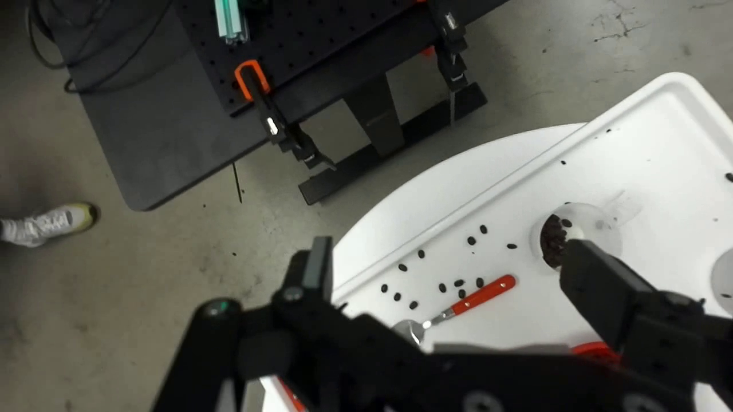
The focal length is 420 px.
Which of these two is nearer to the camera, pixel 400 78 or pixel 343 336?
pixel 343 336

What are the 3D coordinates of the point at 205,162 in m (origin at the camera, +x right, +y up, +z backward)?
(-0.184, 0.050, -0.479)

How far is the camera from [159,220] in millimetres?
1448

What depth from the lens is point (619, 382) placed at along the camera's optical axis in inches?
2.95

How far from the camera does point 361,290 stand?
22.80 inches

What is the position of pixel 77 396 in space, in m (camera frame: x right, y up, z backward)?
(-1.001, -0.660, -1.457)

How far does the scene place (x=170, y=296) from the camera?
1.418m

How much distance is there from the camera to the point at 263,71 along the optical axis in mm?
467

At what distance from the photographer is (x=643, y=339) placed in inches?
3.59

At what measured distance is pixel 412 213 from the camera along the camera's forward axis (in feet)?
1.902

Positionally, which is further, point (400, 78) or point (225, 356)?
point (400, 78)

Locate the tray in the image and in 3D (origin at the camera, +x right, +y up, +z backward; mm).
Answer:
(641, 142), at (343, 79, -524)

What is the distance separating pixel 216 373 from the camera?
8.5 centimetres

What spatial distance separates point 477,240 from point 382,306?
0.156m

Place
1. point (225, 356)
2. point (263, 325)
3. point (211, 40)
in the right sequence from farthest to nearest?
point (211, 40), point (263, 325), point (225, 356)

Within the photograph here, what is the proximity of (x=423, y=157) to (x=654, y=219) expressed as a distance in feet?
2.867

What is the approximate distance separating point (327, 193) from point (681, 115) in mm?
979

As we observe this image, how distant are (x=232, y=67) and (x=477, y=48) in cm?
108.9
